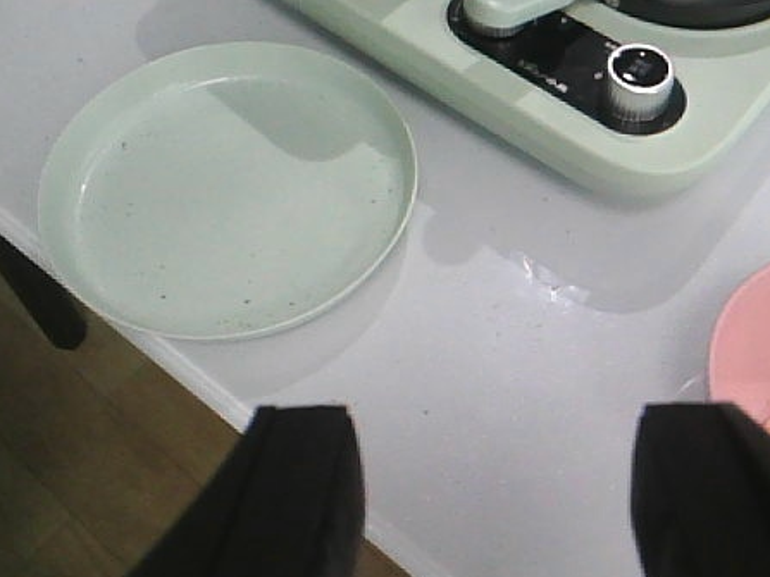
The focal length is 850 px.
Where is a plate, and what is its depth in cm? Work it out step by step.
Position in the image: (228, 190)
Edge pixels: (40, 190), (416, 190)
Size in pixels = 416 - 40 = 376 px
Physical size ≈ 18.6 cm
Distance = focal length * physical size / size in pixels = 850 * 18.6 / 376 = 42.0 cm
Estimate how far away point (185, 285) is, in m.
0.41
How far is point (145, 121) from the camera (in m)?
0.47
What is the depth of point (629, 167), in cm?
39.2
